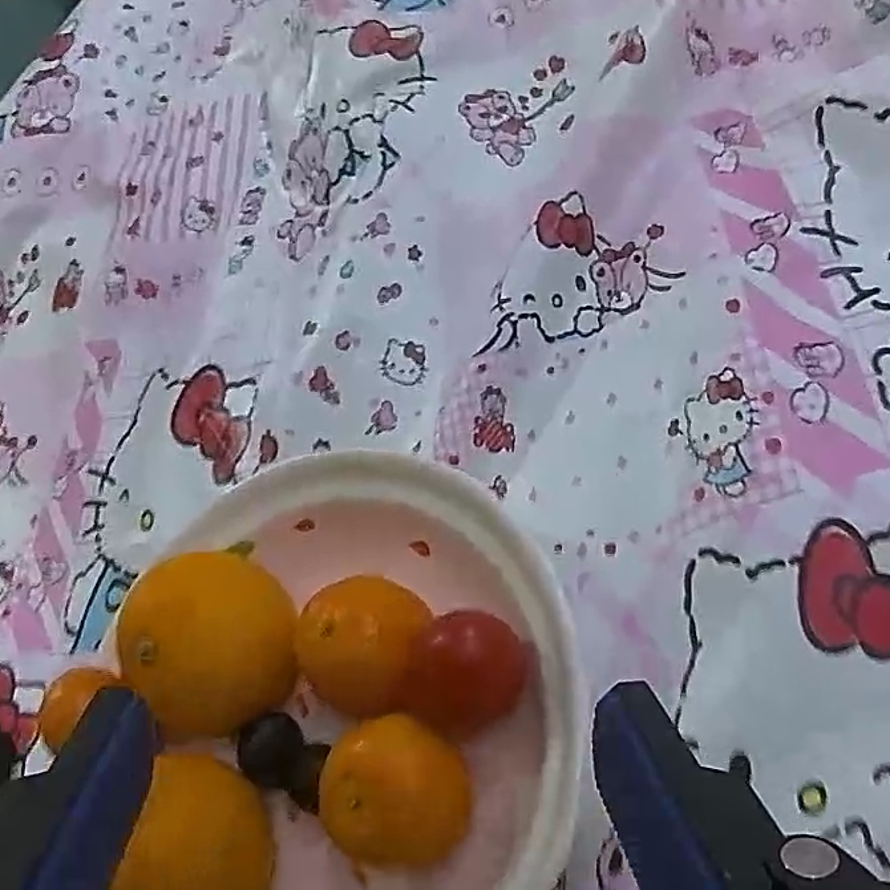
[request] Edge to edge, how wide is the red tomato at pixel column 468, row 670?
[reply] About 0.032 metres.
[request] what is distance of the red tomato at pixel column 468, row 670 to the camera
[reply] About 0.210 metres.
